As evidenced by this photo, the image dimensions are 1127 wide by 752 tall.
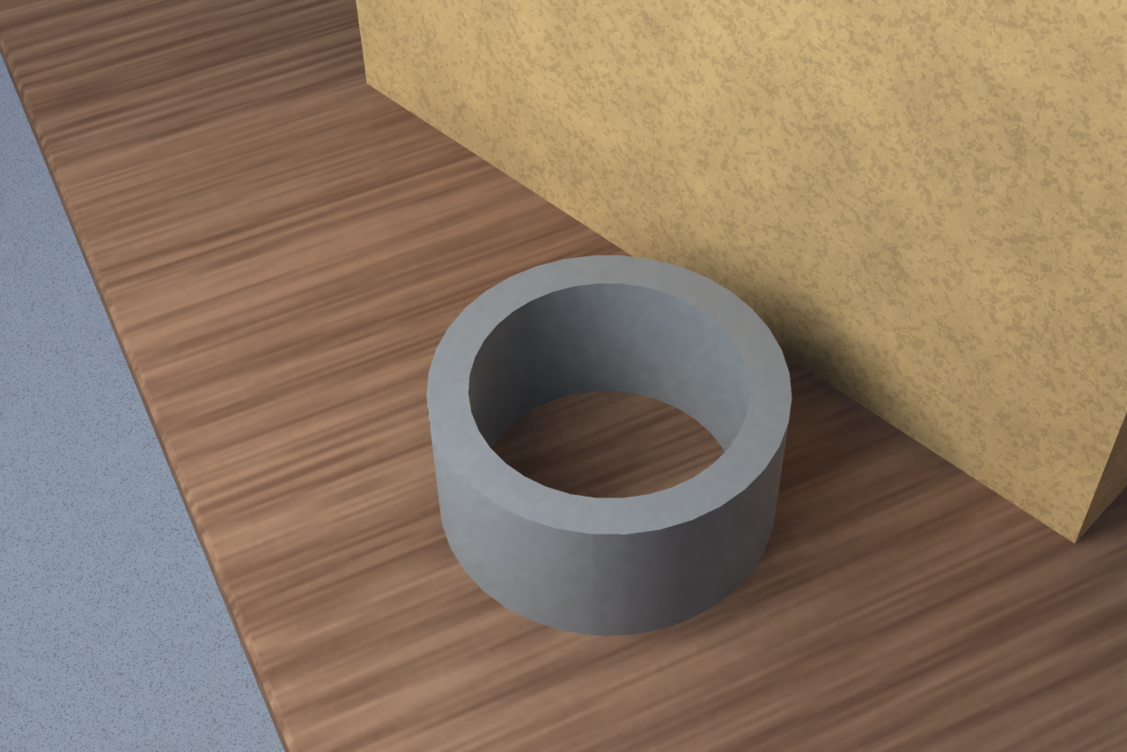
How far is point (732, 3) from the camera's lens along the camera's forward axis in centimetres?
43.5

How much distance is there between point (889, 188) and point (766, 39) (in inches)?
2.03

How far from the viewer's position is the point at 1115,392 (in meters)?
0.417

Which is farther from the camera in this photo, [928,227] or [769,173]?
[769,173]

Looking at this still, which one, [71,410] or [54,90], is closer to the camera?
[54,90]

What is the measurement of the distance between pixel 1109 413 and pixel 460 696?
0.186m

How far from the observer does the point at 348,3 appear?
631 mm

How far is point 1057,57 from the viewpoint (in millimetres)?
369

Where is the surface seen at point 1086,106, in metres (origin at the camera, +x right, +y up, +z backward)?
(0.119, 0.061, -0.371)

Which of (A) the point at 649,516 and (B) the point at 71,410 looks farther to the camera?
(B) the point at 71,410

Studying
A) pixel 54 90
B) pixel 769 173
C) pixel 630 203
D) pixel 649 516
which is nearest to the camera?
pixel 649 516

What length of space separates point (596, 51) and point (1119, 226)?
172mm

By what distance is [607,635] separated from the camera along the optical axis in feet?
1.462

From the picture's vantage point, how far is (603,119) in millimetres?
507

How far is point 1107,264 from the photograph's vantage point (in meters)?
0.394

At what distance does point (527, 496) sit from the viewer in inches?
16.42

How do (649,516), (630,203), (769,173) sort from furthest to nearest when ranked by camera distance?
1. (630,203)
2. (769,173)
3. (649,516)

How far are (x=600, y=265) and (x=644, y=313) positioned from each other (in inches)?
0.74

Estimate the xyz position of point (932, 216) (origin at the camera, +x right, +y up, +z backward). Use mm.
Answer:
(97, 42, -428)

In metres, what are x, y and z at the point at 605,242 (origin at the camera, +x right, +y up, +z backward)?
(0.014, 0.045, -0.544)

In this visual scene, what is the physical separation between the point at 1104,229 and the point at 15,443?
1039 mm

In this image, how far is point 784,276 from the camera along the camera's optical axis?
488 millimetres

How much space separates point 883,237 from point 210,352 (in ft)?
0.697
